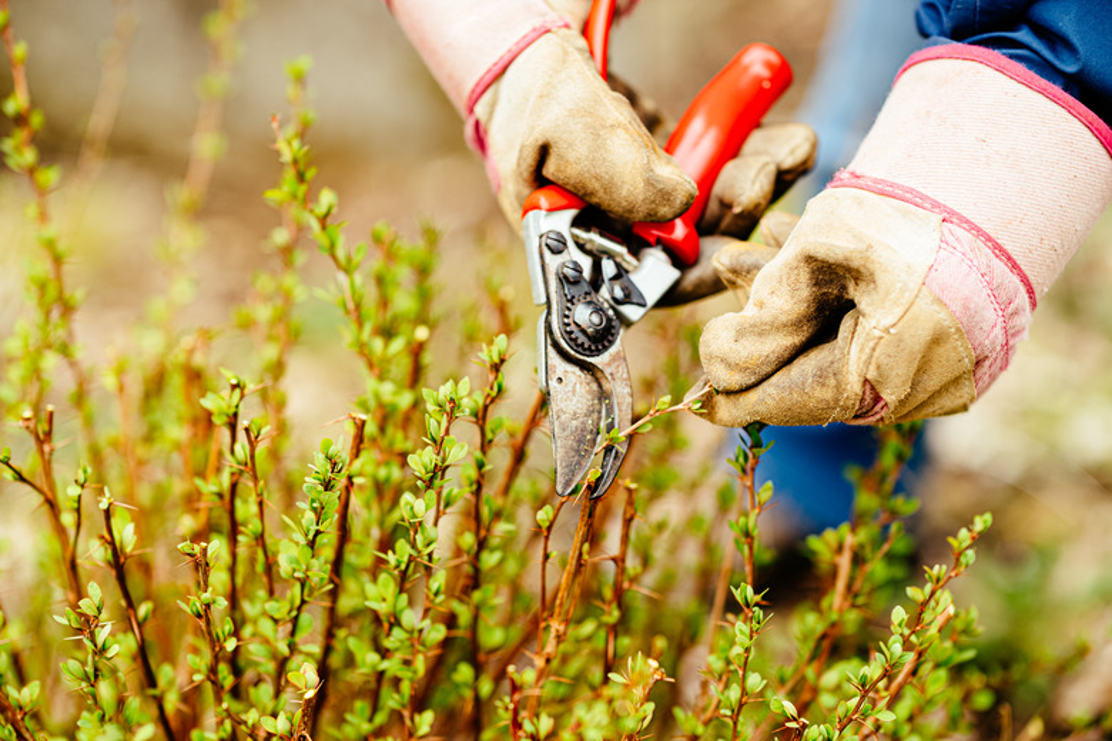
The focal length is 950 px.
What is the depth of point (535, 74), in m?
0.39
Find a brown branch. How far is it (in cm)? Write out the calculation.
Location: (335, 574)
Opposite edges: (310, 734), (358, 415)
Span in the image = sqrt((358 - 310)^2 + (734 - 415)^2) = 323 px
Actual span ≈ 12.7 cm
Depth = focal length * actual span / span in the image = 950 * 12.7 / 323 = 37.4 cm
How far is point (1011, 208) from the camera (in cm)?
33.2
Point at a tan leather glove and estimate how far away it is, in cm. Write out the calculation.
Location: (573, 137)
Opposite edges: (493, 83), (682, 211)
Span in the image = sqrt((682 - 493)^2 + (211 - 83)^2) = 228 px
Actual span ≈ 9.1 cm
Depth = focal length * actual span / span in the image = 950 * 9.1 / 228 = 37.9 cm
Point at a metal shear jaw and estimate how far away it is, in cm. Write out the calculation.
Location: (576, 354)
Opposite edges: (553, 211), (599, 496)
Span in the image = sqrt((599 - 553)^2 + (496 - 211)^2) = 289 px
Actual span ≈ 11.1 cm
Depth = focal length * actual span / span in the image = 950 * 11.1 / 289 = 36.5 cm
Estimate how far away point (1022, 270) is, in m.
0.34
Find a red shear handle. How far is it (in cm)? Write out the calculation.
Location: (719, 136)
Opposite edges: (662, 244), (767, 44)
Span in the image = sqrt((767 - 662)^2 + (244 - 44)^2) = 226 px
Actual span ≈ 10.2 cm
Depth = focal length * actual span / span in the image = 950 * 10.2 / 226 = 42.9 cm
